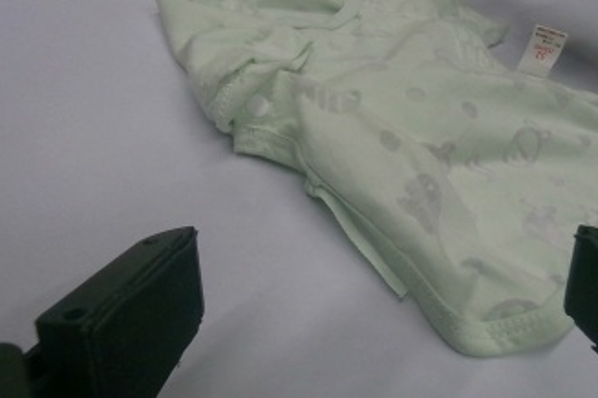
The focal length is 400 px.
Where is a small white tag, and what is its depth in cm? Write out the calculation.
Location: (547, 39)
Endpoints: (528, 45), (557, 58)
Apparent span = √((557 - 528)² + (58 - 45)²) = 32 px
Actual span ≈ 1.9 cm
Distance = focal length · actual span / apparent span = 400 · 1.9 / 32 = 23.8 cm
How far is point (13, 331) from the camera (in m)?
0.103
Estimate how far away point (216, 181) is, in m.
0.150
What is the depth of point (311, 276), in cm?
13.3
